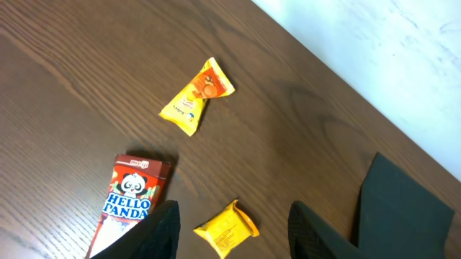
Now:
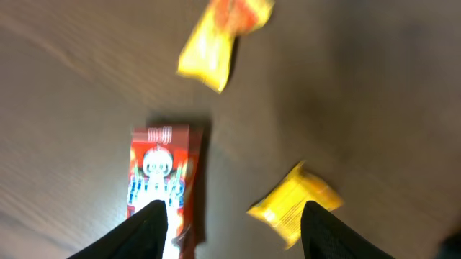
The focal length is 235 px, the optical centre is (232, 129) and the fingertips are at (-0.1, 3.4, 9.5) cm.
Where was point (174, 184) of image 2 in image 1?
[143, 200]
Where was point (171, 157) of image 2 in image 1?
[144, 180]
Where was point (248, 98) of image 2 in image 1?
[209, 144]
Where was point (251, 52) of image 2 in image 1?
[216, 111]
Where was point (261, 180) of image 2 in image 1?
[208, 207]
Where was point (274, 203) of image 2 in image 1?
[215, 225]
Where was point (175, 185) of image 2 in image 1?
[143, 201]
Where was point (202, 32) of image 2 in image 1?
[186, 92]
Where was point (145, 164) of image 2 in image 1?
[124, 182]
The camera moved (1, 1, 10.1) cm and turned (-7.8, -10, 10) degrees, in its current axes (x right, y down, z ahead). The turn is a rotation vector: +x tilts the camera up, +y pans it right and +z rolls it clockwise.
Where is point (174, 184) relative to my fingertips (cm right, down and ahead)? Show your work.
In image 1: (143, 200)
Lens distortion: small
With the camera's turn undone = (143, 200) rotated by (7.8, 10, -10) degrees = (199, 174)
Shift in x = 199 - 174 = 25 px
Pixels from centre = 199 - 232 = -33 px
Depth = (focal length * move right - pixels from centre * move ahead) / shift = (235 * 1 - (-33) * 10.1) / 25 = (235 - (-333.3)) / 25 = 568.3 / 25 = 22.7 cm
Right of the camera = (x - centre x) * depth / focal length = (174 - 232) * 22.7 / 235 = -5.6 cm
Down from the camera = (y - centre y) * depth / focal length = (184 - 129) * 22.7 / 235 = 5.3 cm
From the fingertips = (right, down, depth) - fingertips = (-5.6, 5.3, 22.7) - (-0.1, 3.4, 9.5) = (-5.5, 1.9, 13.2) cm
Would closing now pinch that exact spot? no
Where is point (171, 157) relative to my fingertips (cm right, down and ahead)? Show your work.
In image 1: (144, 180)
Lens distortion: small
With the camera's turn undone = (144, 180) rotated by (7.8, 10, -10) degrees = (196, 156)
Shift in x = 196 - 171 = 25 px
Pixels from centre = 196 - 232 = -36 px
Depth = (focal length * move right - pixels from centre * move ahead) / shift = (235 * 1 - (-36) * 10.1) / 25 = (235 - (-363.6)) / 25 = 598.6 / 25 = 23.9 cm
Right of the camera = (x - centre x) * depth / focal length = (171 - 232) * 23.9 / 235 = -6.2 cm
Down from the camera = (y - centre y) * depth / focal length = (157 - 129) * 23.9 / 235 = 2.8 cm
From the fingertips = (right, down, depth) - fingertips = (-6.2, 2.8, 23.9) - (-0.1, 3.4, 9.5) = (-6.1, -0.6, 14.4) cm
Would closing now pinch that exact spot? no
